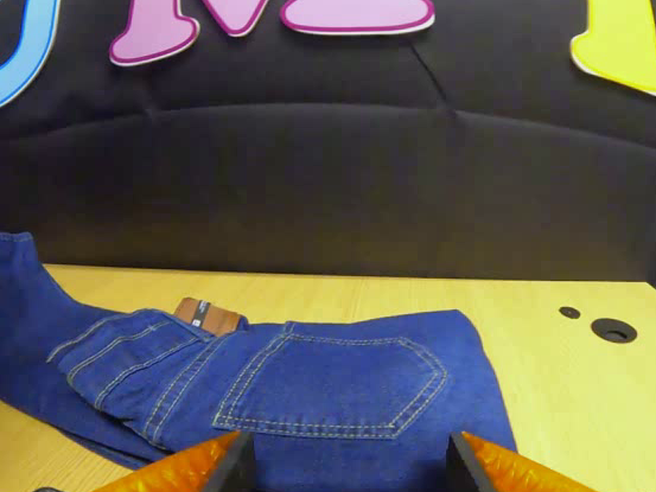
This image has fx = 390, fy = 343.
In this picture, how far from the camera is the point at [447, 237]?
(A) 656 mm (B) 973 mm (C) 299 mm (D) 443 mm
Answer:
(D)
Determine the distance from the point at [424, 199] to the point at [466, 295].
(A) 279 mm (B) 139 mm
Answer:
(B)
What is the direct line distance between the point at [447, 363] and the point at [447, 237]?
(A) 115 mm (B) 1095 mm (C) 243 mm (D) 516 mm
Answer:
(C)
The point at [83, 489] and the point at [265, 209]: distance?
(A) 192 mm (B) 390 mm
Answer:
(B)
